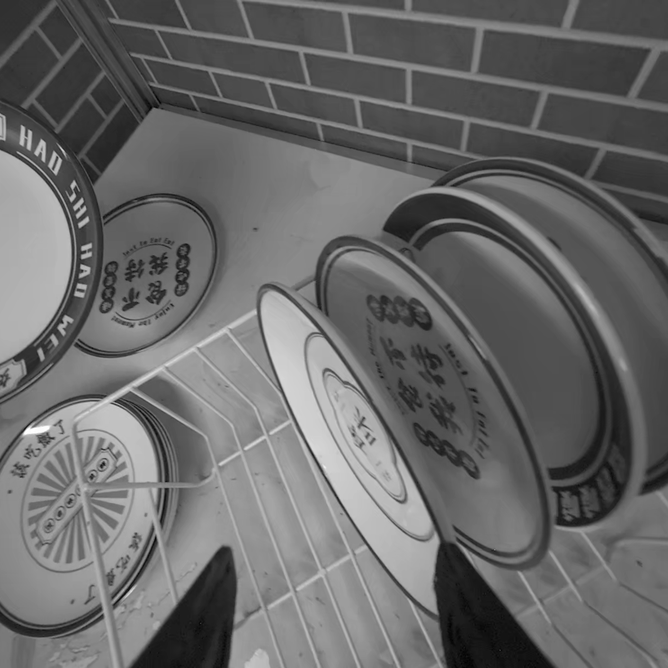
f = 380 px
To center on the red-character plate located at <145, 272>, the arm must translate left.
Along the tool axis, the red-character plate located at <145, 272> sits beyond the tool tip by 0.367m.
